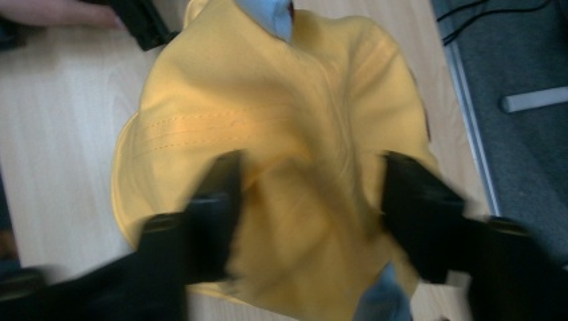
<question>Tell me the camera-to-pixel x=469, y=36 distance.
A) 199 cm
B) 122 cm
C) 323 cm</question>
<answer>B</answer>
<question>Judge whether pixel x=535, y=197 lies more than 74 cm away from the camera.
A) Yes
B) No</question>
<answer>A</answer>
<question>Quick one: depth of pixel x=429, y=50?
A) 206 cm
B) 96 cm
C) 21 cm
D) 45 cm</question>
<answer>D</answer>
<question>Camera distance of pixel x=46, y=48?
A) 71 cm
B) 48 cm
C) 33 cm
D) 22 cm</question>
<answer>C</answer>
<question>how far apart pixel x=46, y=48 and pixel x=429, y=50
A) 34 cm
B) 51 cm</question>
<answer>B</answer>
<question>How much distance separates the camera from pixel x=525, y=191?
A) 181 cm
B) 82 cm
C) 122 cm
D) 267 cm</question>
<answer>C</answer>
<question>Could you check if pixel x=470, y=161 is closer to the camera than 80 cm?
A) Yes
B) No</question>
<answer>A</answer>
